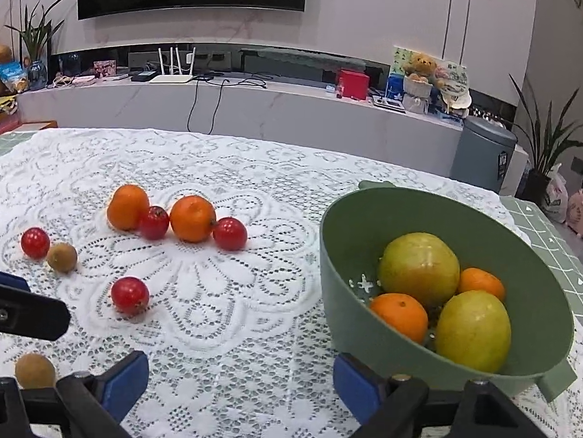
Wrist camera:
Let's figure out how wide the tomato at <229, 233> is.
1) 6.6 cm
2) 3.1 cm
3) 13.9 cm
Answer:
2) 3.1 cm
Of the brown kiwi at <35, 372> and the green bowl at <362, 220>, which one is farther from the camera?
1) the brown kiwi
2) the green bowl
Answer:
2) the green bowl
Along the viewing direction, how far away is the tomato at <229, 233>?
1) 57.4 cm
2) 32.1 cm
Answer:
2) 32.1 cm
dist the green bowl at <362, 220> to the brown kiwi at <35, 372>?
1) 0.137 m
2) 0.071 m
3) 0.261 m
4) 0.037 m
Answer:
3) 0.261 m
